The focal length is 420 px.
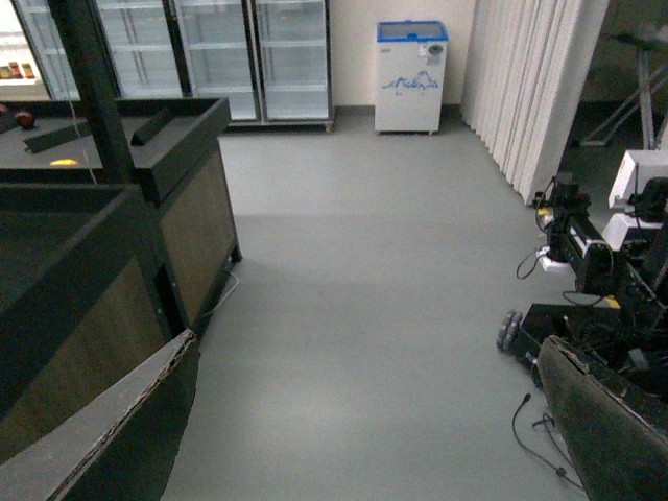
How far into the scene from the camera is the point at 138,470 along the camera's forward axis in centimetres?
7.5

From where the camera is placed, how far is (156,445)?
0.264 feet

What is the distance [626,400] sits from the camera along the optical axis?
75 millimetres

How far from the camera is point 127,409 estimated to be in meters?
0.07

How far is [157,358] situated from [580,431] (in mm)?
89

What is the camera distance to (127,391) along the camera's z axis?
76 mm

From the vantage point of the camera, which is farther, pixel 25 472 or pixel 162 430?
pixel 162 430

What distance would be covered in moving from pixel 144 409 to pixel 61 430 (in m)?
0.01

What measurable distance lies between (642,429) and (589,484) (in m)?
0.02

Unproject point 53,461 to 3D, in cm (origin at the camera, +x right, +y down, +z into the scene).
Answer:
(-4.2, 3.1, 6.1)

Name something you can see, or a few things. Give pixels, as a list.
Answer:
- blue-lidded chest freezer [409,78]

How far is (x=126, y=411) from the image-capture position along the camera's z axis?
71 millimetres

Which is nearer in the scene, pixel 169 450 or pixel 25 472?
pixel 25 472

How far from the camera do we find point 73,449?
63mm

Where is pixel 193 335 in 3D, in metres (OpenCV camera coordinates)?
(-0.034, 0.019, 0.099)

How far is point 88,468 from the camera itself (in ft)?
0.20
